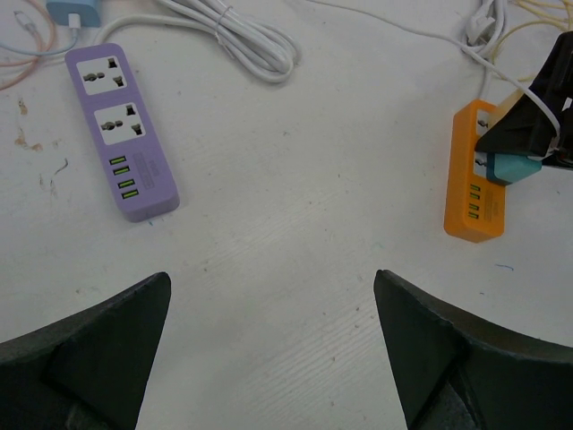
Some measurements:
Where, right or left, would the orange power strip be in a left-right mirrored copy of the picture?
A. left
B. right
A.
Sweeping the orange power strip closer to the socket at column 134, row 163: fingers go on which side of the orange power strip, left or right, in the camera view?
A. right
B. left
A.
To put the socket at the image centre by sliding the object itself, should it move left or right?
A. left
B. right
B.
